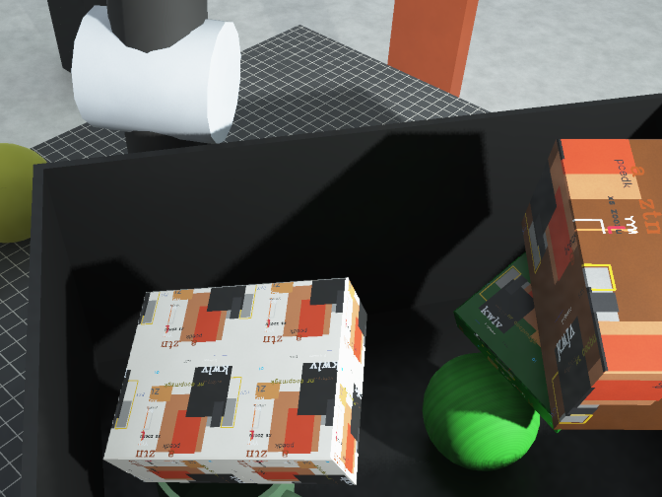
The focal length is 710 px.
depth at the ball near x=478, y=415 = 0.405 m
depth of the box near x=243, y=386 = 0.310 m
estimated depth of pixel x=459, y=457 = 0.417 m
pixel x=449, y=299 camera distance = 0.553 m
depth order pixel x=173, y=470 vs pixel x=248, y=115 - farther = pixel x=248, y=115
